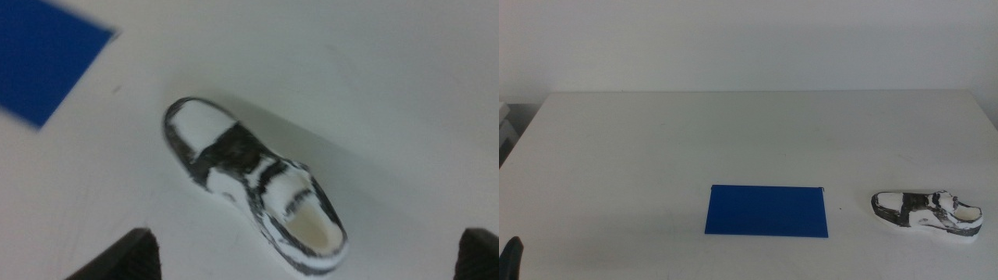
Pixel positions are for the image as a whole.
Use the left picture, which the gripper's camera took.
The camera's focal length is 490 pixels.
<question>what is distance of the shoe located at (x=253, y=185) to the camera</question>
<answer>About 31.9cm from the camera.</answer>
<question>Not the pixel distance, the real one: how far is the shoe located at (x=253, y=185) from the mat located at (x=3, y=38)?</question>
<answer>It's about 22.9cm.</answer>
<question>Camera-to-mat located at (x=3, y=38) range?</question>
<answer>The depth is 38.9cm.</answer>
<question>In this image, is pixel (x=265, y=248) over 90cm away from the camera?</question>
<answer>no</answer>
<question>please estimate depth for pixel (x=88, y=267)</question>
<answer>9.6cm, roughly.</answer>
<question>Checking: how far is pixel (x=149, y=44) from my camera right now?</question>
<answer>About 40.0cm.</answer>
